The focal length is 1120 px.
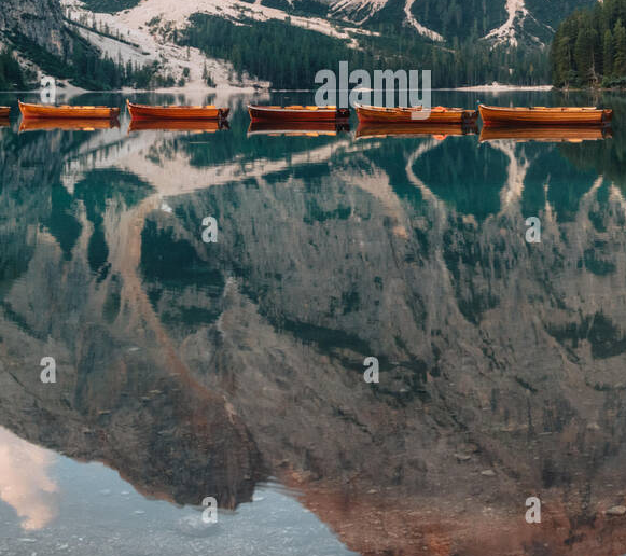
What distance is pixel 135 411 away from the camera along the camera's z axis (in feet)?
54.3

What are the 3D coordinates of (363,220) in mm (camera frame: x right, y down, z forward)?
(1721, -1962, 37882)

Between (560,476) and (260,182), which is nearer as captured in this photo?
(560,476)

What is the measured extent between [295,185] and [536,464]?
37.8m

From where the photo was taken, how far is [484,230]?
34.7 meters

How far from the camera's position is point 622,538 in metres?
11.5

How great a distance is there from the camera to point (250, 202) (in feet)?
146

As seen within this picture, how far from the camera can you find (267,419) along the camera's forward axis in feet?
52.6

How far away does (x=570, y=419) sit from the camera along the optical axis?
1547cm

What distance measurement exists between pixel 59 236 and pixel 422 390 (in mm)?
20334

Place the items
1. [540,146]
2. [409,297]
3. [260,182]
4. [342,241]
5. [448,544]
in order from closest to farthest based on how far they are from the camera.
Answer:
[448,544]
[409,297]
[342,241]
[260,182]
[540,146]

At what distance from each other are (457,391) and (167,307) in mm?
8694

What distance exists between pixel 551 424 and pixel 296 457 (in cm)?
354

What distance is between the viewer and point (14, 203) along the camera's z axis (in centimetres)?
4469

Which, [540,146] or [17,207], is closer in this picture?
[17,207]

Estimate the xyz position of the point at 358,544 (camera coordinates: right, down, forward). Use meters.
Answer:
(0.47, 2.66, 11.63)

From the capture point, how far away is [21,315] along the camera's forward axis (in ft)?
76.3

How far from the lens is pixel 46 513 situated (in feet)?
41.8

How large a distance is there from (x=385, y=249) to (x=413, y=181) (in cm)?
2171

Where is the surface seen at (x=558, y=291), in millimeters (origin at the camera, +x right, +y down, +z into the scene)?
(5379, 294, 24404)

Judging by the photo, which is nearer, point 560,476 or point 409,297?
point 560,476

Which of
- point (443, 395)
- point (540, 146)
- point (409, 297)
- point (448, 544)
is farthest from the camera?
point (540, 146)

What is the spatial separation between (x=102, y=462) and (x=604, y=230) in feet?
74.6
